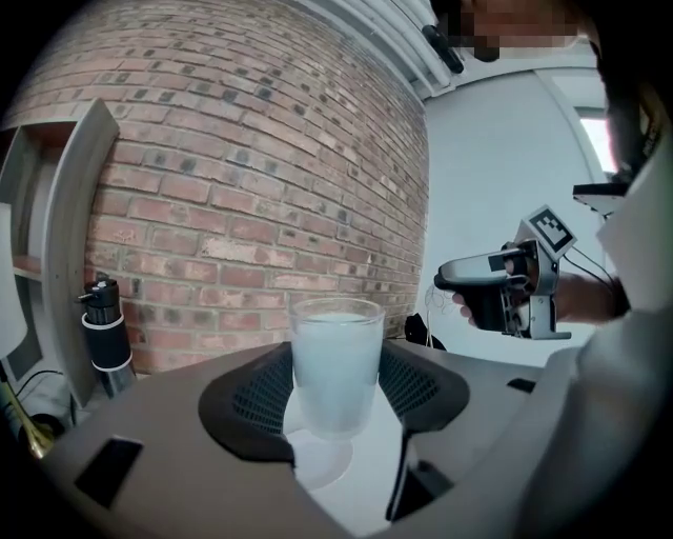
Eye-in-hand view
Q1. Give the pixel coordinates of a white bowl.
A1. I can't spot any white bowl.

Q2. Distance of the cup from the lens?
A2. In camera coordinates, the cup has a depth of 7.3 centimeters.

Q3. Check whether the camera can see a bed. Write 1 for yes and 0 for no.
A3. 0

